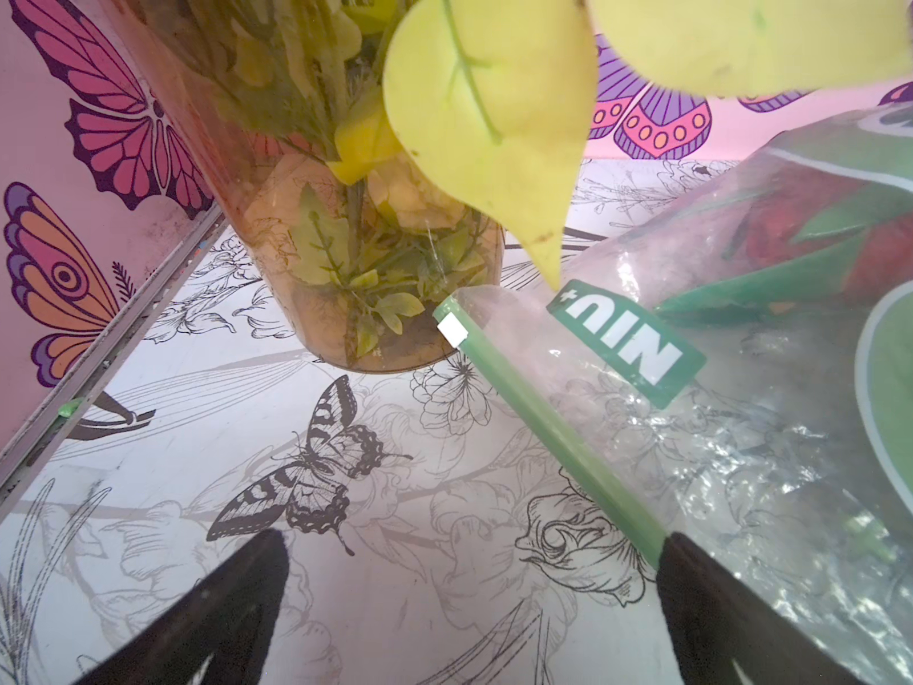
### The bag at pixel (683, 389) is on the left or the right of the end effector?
Right, no doubt.

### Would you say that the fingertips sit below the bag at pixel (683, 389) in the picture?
Yes.

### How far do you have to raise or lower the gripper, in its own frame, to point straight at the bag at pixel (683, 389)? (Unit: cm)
Around 0.8 centimeters up, I think.

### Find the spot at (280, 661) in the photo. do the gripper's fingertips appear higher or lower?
In the photo, the gripper's fingertips appear higher than the spot at (280, 661).

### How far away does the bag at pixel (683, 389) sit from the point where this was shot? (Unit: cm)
14.0 centimeters or so.

